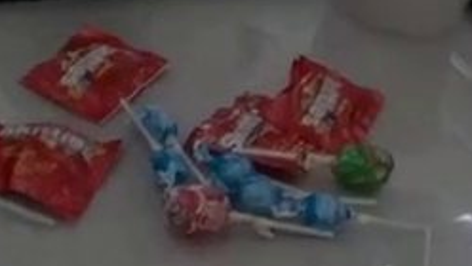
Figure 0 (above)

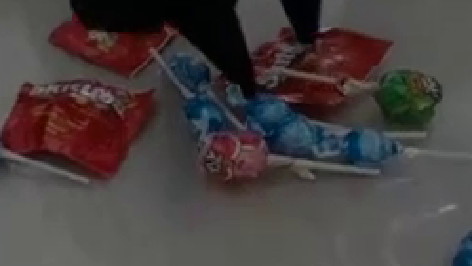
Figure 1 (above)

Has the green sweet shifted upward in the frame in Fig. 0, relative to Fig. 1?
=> no
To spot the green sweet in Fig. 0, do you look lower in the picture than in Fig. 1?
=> yes
